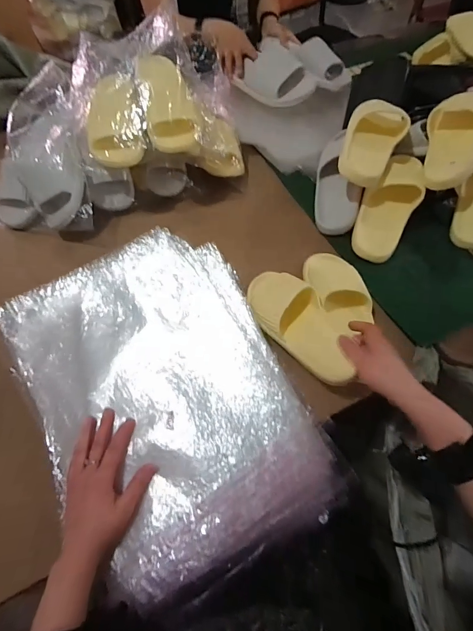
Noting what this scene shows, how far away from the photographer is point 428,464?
414 mm

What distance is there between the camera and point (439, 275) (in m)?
0.626

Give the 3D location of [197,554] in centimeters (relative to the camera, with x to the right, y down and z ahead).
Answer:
(-4.9, 29.4, 42.3)

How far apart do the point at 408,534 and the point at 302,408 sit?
0.249 m

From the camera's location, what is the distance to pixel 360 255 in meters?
0.641

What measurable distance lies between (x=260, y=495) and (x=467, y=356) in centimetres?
42.3

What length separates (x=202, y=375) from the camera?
510 millimetres

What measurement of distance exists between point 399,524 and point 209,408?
13.26 inches

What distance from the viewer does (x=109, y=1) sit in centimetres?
200.3

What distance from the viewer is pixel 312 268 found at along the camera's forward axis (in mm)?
630

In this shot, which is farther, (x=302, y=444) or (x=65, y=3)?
(x=65, y=3)

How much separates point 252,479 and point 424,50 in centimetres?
124.3

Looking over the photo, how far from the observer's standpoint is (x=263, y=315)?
542mm

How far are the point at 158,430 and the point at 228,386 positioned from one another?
0.390ft

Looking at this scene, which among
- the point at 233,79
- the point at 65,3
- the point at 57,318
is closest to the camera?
the point at 57,318

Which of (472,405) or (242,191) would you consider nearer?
(472,405)

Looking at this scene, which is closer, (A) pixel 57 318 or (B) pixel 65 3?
(A) pixel 57 318

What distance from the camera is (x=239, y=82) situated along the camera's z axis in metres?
0.799

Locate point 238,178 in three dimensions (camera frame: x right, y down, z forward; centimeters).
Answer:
(0.5, -32.4, 75.9)

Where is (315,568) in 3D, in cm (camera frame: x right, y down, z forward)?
(12.3, 39.3, 53.6)

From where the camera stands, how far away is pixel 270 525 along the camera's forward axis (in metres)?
0.447

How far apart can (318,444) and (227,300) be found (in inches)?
10.00

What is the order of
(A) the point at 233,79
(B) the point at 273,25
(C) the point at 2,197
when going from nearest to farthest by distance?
(C) the point at 2,197 → (A) the point at 233,79 → (B) the point at 273,25
